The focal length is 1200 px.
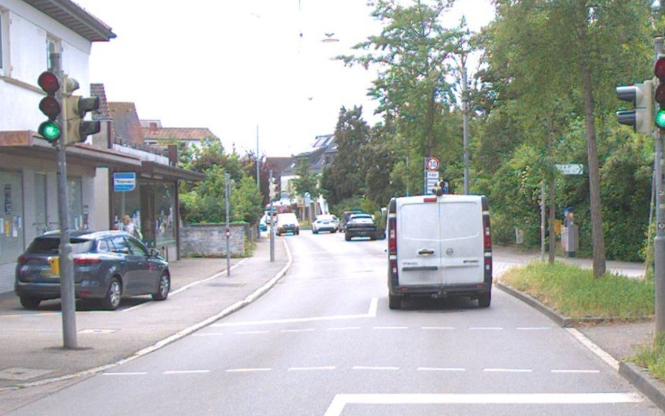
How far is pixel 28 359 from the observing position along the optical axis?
47.1ft

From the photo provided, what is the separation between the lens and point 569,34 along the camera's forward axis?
20.2 metres

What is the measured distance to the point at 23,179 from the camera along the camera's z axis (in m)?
27.4

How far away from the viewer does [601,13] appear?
20.1 meters

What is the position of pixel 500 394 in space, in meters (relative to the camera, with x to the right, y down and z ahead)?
(1.48, 1.58, 10.48)

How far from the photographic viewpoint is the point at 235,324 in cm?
2011

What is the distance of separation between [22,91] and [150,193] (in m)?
17.5

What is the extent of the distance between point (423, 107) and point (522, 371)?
44428 millimetres

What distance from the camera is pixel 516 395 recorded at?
34.2 feet

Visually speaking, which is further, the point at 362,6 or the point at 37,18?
the point at 362,6

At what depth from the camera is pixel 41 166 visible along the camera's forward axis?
28615 mm

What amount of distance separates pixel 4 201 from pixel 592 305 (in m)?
13.8

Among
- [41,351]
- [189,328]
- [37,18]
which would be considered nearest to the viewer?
[41,351]

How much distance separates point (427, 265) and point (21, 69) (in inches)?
463

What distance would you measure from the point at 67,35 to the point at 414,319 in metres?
16.0

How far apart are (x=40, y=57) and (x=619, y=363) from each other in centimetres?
1998

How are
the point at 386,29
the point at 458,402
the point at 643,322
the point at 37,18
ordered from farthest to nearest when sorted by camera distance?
the point at 386,29
the point at 37,18
the point at 643,322
the point at 458,402

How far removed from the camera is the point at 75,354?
1495cm

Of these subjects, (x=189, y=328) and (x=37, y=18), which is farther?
(x=37, y=18)

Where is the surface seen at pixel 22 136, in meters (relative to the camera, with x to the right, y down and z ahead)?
(-5.73, -1.26, 23.36)

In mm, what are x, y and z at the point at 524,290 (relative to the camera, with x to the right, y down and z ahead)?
(3856, 1571, 23774)

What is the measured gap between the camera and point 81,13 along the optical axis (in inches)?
1207
